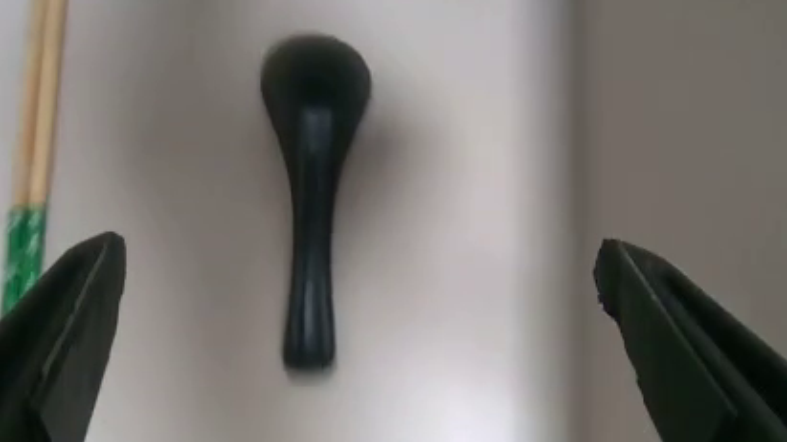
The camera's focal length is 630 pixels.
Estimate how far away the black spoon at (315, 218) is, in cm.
28.2
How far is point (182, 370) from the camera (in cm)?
28.1
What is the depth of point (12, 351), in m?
0.09
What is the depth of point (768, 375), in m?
0.09
